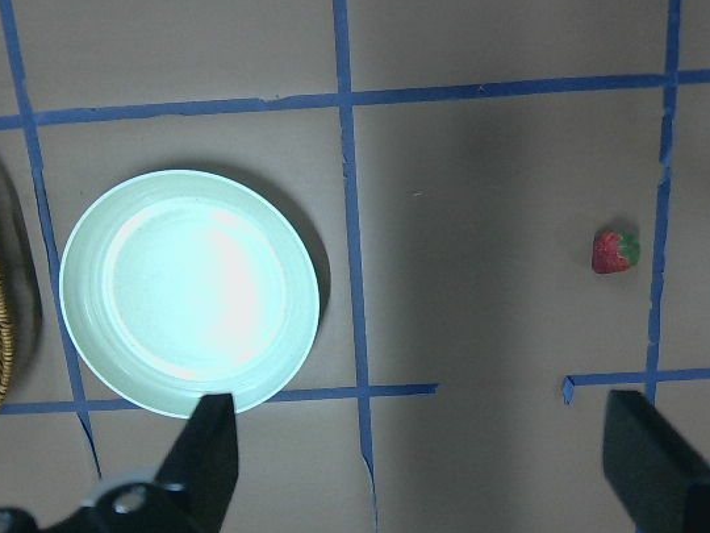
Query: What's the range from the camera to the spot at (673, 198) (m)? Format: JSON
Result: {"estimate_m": 0.462}
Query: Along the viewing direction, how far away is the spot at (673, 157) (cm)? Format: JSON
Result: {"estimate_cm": 45.4}
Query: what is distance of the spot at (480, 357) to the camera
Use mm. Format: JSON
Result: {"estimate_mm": 502}
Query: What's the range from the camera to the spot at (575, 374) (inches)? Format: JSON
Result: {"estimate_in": 19.8}
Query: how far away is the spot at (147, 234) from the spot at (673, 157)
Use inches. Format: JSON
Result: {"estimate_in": 15.9}
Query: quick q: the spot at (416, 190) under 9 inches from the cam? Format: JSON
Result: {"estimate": false}
